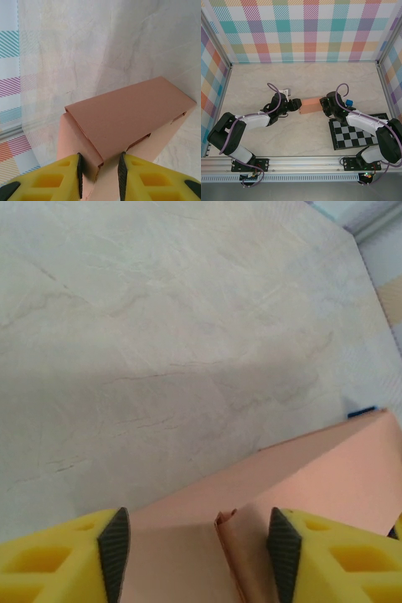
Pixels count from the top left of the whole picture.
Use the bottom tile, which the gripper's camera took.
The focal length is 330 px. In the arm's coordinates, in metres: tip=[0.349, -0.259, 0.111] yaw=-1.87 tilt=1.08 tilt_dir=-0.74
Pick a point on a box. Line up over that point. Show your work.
Box: pixel (327, 477)
Where the gripper would land: (199, 527)
Offset right in the picture ~ 0.055 m
Offset up in the picture ~ 0.020 m
Picture right, in the arm's axes = (cos(yaw), sin(yaw)) = (cos(-1.87), sin(-1.87)) = (-0.295, -0.956)
Picture up, in the arm's axes = (-sin(yaw), cos(yaw)) = (0.956, -0.295)
Move = offset right * picture right + offset up * picture up = 0.055 * (-0.295, -0.956) + 0.020 * (0.956, -0.295) = (0.003, -0.058) m
Goal = tip + move = (0.349, -0.259) + (0.003, -0.058) = (0.352, -0.317) m
Distance to move = sqrt(0.003**2 + (-0.058)**2) = 0.058 m
Lined up already (within 0.02 m)? 0.058 >= 0.02, so no
